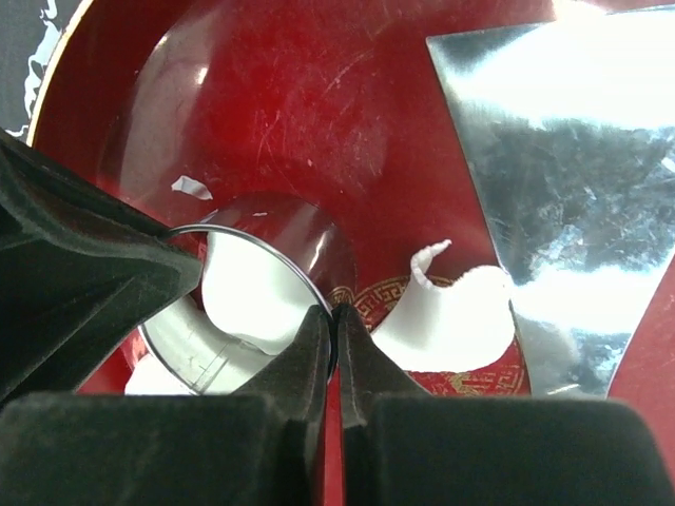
Input: does the point at 13,277 sit further than 55 millimetres away from the lens
Output: Yes
Input: Which is at less depth: the point at 372,256 or the point at 282,361?
Output: The point at 282,361
Input: Which has the larger depth value, the point at 80,310 or the point at 232,241?
Output: The point at 232,241
